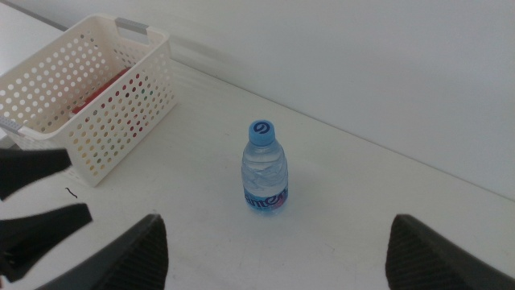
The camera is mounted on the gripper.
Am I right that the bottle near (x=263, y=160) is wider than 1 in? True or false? True
